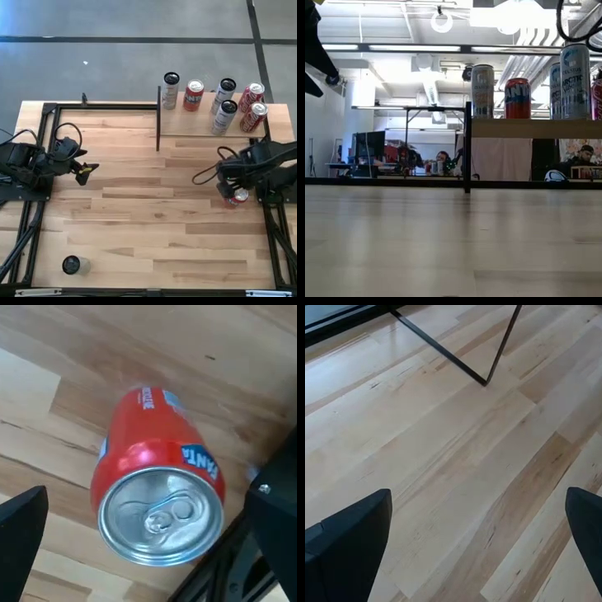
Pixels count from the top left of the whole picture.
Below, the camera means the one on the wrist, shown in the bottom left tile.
range to the can at 157,496:
5 in
